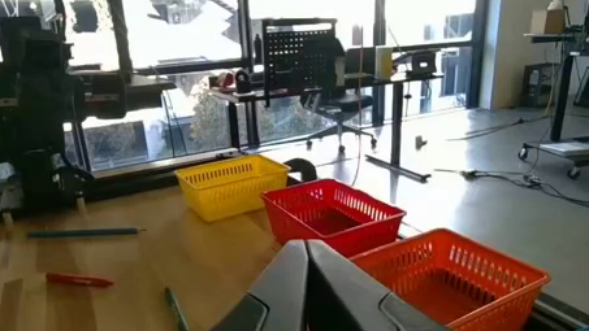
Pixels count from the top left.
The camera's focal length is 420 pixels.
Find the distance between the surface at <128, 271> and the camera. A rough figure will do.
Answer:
I'd say 47 cm.
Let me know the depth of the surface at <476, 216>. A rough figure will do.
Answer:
I'd estimate 257 cm.
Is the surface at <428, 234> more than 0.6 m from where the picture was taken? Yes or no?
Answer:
no
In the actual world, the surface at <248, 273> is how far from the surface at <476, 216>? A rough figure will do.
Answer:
That's roughly 240 cm.
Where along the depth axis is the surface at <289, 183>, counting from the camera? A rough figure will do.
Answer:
Approximately 69 cm.
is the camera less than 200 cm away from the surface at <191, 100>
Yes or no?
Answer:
no
